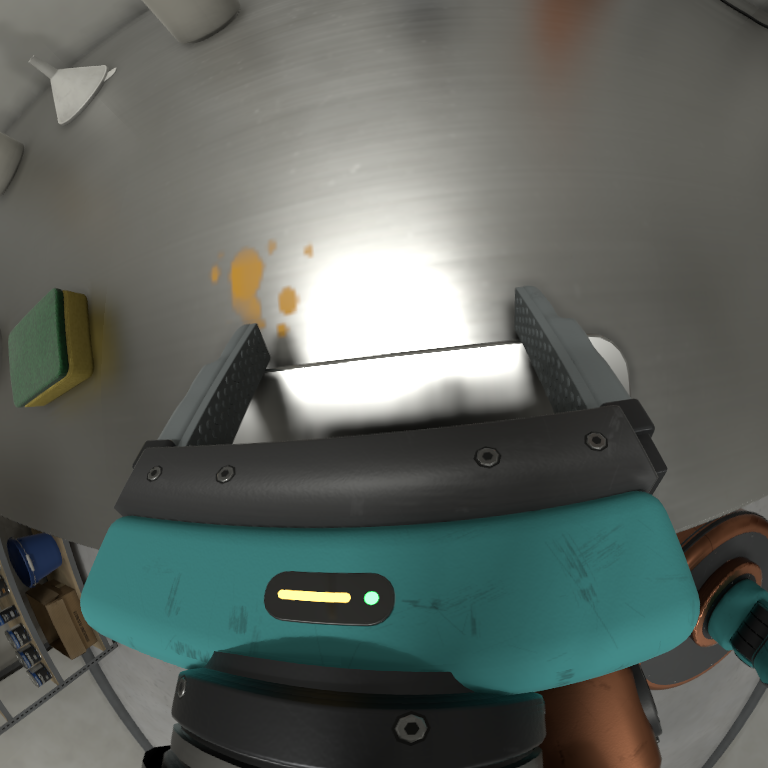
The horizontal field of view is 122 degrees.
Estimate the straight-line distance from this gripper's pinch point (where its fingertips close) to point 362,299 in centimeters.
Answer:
2.6

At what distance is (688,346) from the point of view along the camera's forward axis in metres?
0.15

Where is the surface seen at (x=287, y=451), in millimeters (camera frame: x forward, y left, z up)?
(69, 19, -13)

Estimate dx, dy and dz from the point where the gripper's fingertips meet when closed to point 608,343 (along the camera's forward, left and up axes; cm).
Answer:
(-1.4, -9.8, -0.8)

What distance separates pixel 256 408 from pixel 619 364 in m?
0.17

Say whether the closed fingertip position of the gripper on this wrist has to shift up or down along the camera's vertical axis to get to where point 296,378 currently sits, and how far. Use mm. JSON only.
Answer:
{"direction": "down", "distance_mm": 24}

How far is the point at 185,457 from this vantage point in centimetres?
7.2

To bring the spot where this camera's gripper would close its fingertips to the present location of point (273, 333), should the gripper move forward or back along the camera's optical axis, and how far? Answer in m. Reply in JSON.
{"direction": "forward", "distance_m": 0.026}

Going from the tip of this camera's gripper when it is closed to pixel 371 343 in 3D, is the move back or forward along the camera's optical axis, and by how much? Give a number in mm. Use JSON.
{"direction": "forward", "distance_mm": 19}

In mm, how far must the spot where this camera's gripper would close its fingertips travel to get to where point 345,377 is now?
29

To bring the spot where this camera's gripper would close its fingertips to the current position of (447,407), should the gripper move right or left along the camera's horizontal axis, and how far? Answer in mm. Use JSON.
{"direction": "right", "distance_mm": 26}

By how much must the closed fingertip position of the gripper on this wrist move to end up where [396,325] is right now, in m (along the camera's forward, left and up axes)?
(0.017, -0.006, 0.001)

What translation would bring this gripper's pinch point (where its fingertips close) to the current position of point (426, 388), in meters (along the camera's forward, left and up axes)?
(-0.003, -0.017, -0.028)

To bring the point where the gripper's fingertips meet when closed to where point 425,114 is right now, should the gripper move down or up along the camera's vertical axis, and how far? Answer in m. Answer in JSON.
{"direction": "up", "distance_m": 0.127}

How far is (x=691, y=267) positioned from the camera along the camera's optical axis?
0.472 feet

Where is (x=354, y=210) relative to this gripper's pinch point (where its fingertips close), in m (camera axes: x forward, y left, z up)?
(0.019, 0.015, 0.063)

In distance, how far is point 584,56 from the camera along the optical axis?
14.6 centimetres

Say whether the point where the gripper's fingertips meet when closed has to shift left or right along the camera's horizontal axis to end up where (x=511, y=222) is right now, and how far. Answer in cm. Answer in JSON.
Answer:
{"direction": "right", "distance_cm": 6.3}

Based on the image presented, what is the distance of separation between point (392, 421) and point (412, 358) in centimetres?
2.8

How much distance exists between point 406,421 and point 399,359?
26 millimetres
